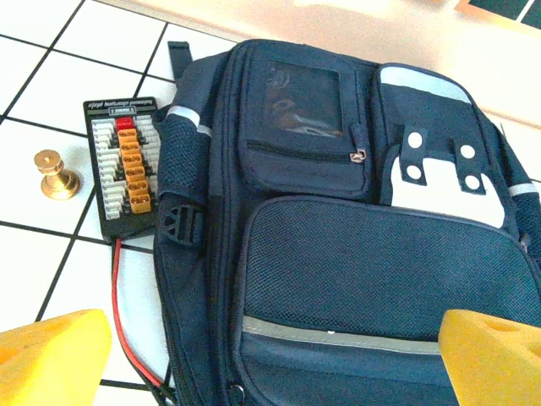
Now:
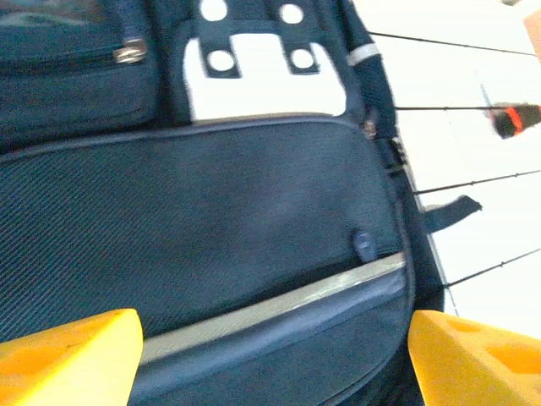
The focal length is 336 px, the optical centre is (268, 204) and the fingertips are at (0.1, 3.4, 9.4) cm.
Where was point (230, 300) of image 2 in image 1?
[403, 332]
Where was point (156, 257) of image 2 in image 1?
[363, 286]
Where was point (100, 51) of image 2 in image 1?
[341, 152]
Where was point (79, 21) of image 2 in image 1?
[334, 135]
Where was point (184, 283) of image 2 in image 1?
[377, 310]
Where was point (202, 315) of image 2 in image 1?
[383, 334]
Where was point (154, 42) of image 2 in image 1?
[370, 153]
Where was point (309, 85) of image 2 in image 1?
[476, 201]
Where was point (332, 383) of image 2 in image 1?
out of view
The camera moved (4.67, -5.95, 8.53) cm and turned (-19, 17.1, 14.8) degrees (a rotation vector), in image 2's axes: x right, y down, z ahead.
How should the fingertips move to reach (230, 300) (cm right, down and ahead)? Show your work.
Match in image 1: (403, 332)
Lens distortion: small
Corrected for the turn = (403, 332) rotated by (19, -17.1, -14.8) degrees = (303, 189)
Shift in y = 189 - 300 = -111 px
Pixels from centre = 189 - 204 = -15 px
Depth = (focal length * move down - pixels from centre * move ahead) / shift = (336 * (-5.95) - (-15) * 8.53) / (-111) = (-1999.2 - (-127.95)) / (-111) = -1871.25 / (-111) = 16.9 cm
Right of the camera = (x - centre x) * depth / focal length = (230 - 268) * 16.9 / 336 = -1.9 cm
Down from the camera = (y - centre y) * depth / focal length = (300 - 204) * 16.9 / 336 = 4.8 cm
Offset = (right, down, depth) - fingertips = (-1.9, 4.8, 16.9) - (0.1, 3.4, 9.4) = (-2.0, 1.4, 7.5) cm
If I closed now, would that point be between the fingertips? no
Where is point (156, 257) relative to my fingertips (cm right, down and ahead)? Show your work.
Match in image 1: (363, 286)
Lens distortion: small
Corrected for the turn = (363, 286) rotated by (19, -17.1, -14.8) degrees = (262, 160)
Shift in x = 262 - 156 = 106 px
Pixels from centre = 262 - 268 = -6 px
Depth = (focal length * move right - pixels from centre * move ahead) / shift = (336 * 4.67 - (-6) * 8.53) / 106 = (1569.12 - (-51.18)) / 106 = 1620.3 / 106 = 15.3 cm
Right of the camera = (x - centre x) * depth / focal length = (156 - 268) * 15.3 / 336 = -5.1 cm
Down from the camera = (y - centre y) * depth / focal length = (257 - 204) * 15.3 / 336 = 2.4 cm
Offset = (right, down, depth) - fingertips = (-5.1, 2.4, 15.3) - (0.1, 3.4, 9.4) = (-5.2, -1.0, 5.9) cm
If I closed now, would that point be between the fingertips? no
